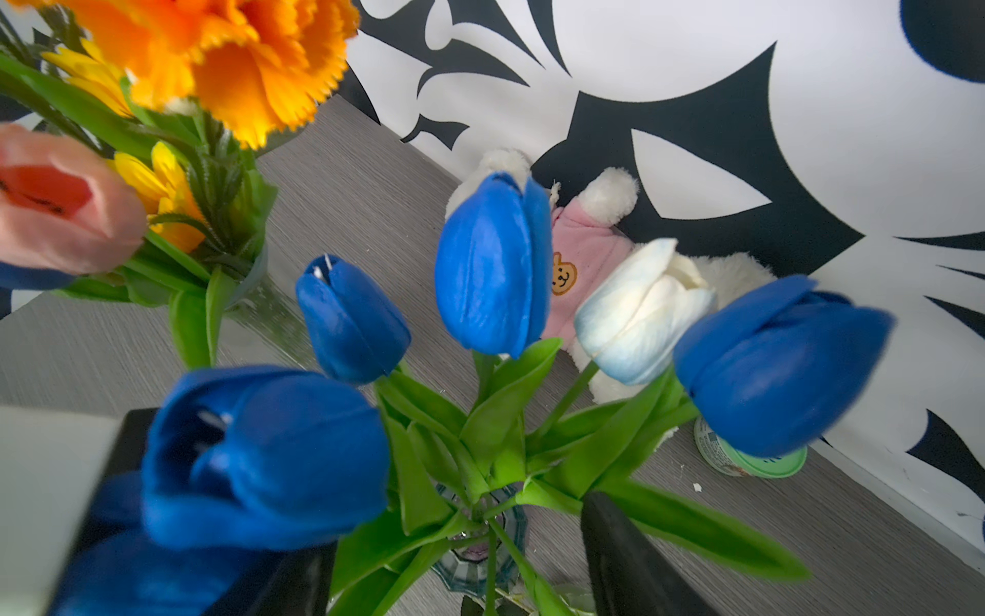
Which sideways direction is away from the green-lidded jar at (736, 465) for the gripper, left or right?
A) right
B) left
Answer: B
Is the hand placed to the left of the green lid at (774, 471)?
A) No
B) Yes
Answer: B
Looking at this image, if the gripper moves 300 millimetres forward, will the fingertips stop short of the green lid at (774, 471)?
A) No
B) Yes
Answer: A
